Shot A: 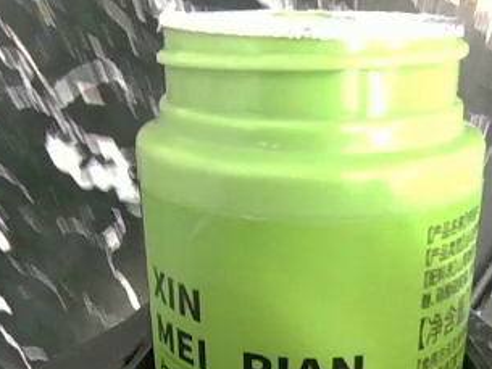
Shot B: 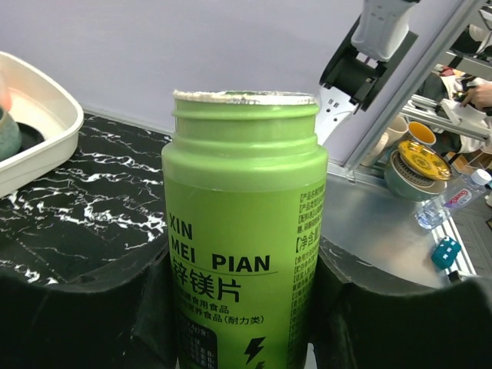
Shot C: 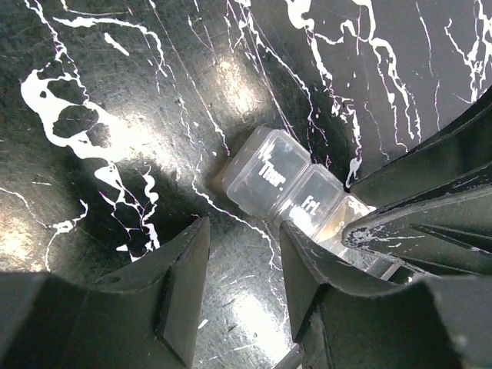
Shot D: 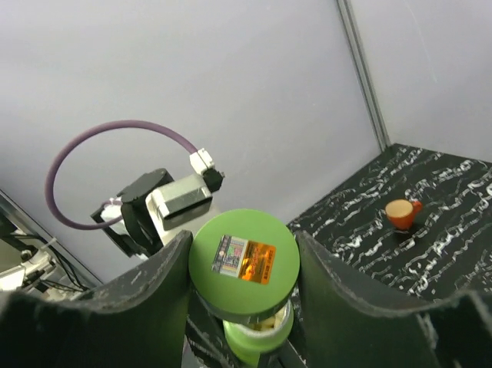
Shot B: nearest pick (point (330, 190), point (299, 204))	Point (299, 204)
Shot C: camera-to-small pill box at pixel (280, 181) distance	139 millimetres
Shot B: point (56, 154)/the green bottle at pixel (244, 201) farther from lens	Point (56, 154)
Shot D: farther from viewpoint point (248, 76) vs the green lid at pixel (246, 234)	Point (248, 76)
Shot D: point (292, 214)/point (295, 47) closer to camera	Point (295, 47)
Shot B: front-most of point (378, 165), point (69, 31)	Point (69, 31)
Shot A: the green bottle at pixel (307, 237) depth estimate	74 millimetres
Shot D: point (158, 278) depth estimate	87 millimetres
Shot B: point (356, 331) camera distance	65 millimetres
